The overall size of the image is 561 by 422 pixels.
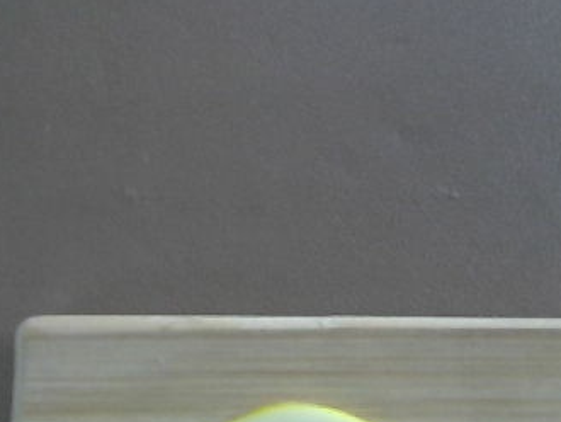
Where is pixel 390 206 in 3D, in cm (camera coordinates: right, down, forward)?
(2.6, -0.1, 18.8)

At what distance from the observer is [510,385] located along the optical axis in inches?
6.48

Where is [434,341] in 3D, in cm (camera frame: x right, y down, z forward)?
(3.1, 2.7, 16.5)

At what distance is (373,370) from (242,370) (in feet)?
0.088

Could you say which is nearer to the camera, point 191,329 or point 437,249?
point 191,329

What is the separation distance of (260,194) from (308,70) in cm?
3.3

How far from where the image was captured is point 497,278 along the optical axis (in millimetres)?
186

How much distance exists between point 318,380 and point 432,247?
1.75 inches

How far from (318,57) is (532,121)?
0.175 feet

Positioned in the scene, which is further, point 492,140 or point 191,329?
point 492,140

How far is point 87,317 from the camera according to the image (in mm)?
169

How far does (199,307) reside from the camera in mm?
184

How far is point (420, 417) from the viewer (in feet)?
0.536

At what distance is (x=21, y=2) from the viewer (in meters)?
0.193

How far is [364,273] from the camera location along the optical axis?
0.609 feet

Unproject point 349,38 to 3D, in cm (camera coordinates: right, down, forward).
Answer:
(1.7, -4.3, 19.3)

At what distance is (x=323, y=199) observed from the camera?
0.616 ft

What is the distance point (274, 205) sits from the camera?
0.187 meters

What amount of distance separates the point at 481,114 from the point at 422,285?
0.142 ft

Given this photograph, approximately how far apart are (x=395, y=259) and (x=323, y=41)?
2.19 inches

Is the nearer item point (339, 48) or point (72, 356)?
point (72, 356)
